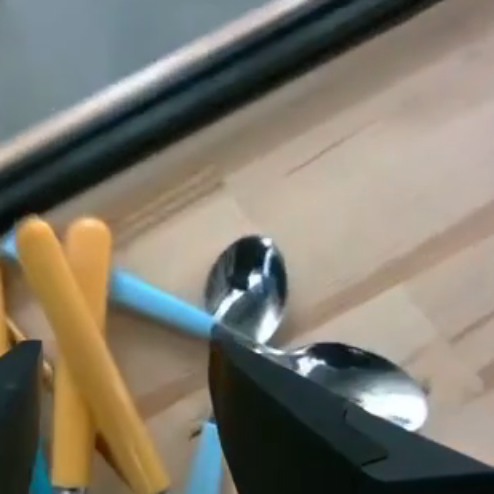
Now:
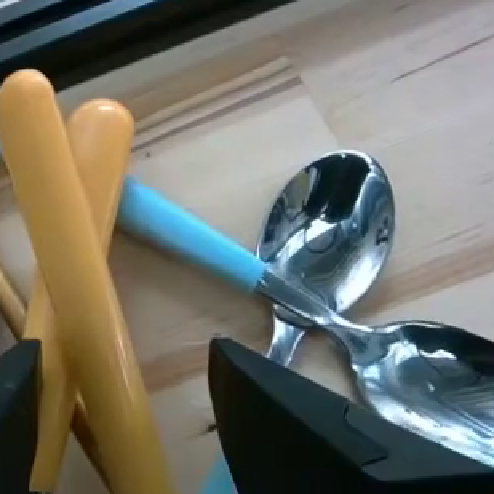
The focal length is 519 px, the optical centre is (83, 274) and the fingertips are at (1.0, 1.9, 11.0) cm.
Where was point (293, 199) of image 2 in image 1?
[220, 272]
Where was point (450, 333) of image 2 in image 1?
[338, 349]
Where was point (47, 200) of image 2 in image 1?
[57, 299]
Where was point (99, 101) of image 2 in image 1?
[85, 219]
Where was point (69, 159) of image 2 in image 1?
[67, 270]
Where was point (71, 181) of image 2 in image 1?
[71, 286]
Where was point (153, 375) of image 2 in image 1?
[145, 405]
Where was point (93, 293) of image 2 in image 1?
[95, 354]
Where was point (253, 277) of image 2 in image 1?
[207, 327]
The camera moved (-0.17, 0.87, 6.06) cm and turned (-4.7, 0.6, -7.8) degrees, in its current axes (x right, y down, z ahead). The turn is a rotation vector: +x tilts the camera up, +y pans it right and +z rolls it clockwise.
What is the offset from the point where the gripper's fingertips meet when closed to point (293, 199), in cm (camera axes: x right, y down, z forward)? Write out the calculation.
In image 1: (220, 272)
Lens distortion: small
Without the rotation = (220, 272) rotated by (4.7, -0.6, 7.8) degrees = (216, 248)
Disparity in x = 216 − 293 = -77 px
Pixels from centre = 216 − 83 = 133 px
Depth = (focal length × move right − pixels from centre × move ahead) / disparity = (519 × (-0.17) − 133 × 6.06) / (-77) = (-88.23 − 805.98) / (-77) = -894.21 / (-77) = 11.6 cm
Right of the camera = (x − centre x) × depth / focal length = (293 − 83) × 11.6 / 519 = 4.7 cm
Down from the camera = (y − centre y) × depth / focal length = (199 − 274) × 11.6 / 519 = -1.7 cm
From the fingertips = (right, down, depth) − fingertips = (4.7, -1.7, 11.6) − (1.0, 1.9, 11.0) = (3.7, -3.6, 0.6) cm
Is that point where the fingertips would close? no
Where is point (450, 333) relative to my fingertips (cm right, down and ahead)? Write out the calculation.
In image 1: (338, 349)
Lens distortion: small
Without the rotation = (338, 349) rotated by (4.7, -0.6, 7.8) degrees = (319, 339)
Disparity in x = 319 − 450 = -131 px
Pixels from centre = 319 − 83 = 236 px
Depth = (focal length × move right − pixels from centre × move ahead) / disparity = (519 × (-0.17) − 236 × 6.06) / (-131) = (-88.23 − 1430.16) / (-131) = -1518.39 / (-131) = 11.6 cm
Right of the camera = (x − centre x) × depth / focal length = (450 − 83) × 11.6 / 519 = 8.2 cm
Down from the camera = (y − centre y) × depth / focal length = (333 − 274) × 11.6 / 519 = 1.3 cm
From the fingertips = (right, down, depth) − fingertips = (8.2, 1.3, 11.6) − (1.0, 1.9, 11.0) = (7.2, -0.6, 0.6) cm
Is that point where the fingertips would close? no
